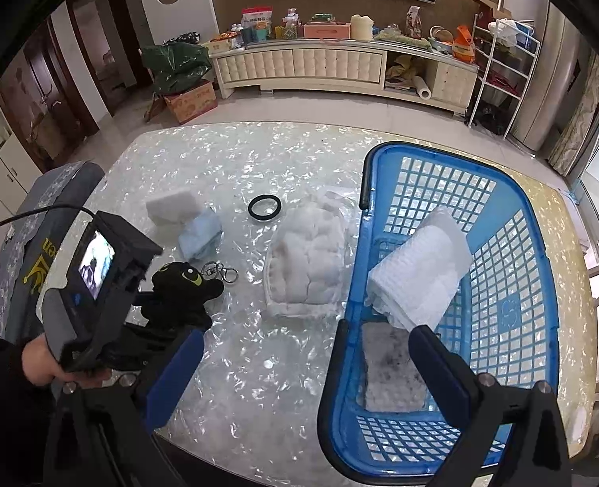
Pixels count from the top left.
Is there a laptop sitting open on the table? No, there is no laptop on the table.
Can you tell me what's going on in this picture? Gripper arms reach over a table in a home, where a basket, some folded cloths and a few small items are laid out.
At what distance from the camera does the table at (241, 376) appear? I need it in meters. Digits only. 0.234
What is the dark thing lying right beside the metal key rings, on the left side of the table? A small black plush toy
